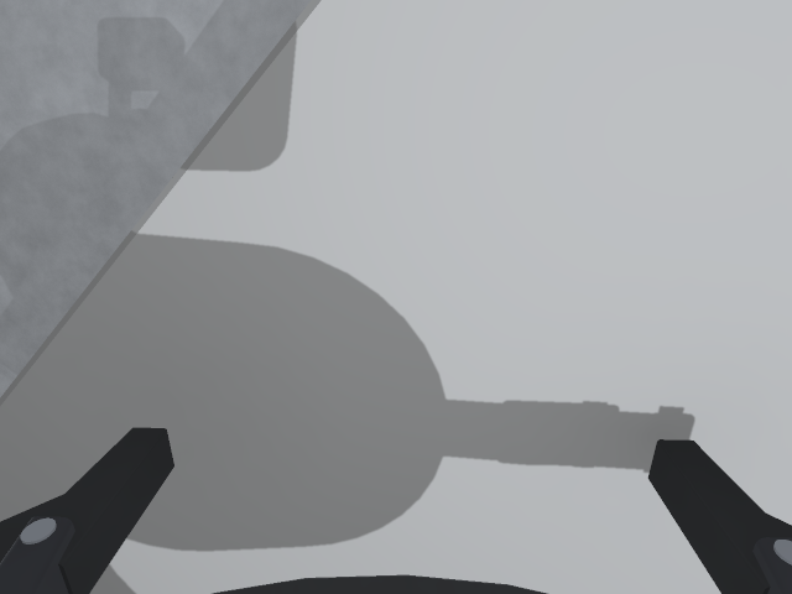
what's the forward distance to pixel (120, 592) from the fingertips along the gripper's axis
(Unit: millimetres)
About 22 millimetres, forward only.
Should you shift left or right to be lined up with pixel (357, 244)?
Left, no doubt.
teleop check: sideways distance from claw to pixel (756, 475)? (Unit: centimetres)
Estimate: 8.0 centimetres to the right.
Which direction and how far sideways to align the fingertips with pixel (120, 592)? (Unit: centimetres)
About 9.3 centimetres to the left, I think.
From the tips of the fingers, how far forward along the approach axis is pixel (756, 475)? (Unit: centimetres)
Looks like 0.6 centimetres.
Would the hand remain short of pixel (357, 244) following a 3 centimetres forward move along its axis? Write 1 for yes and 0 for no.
0
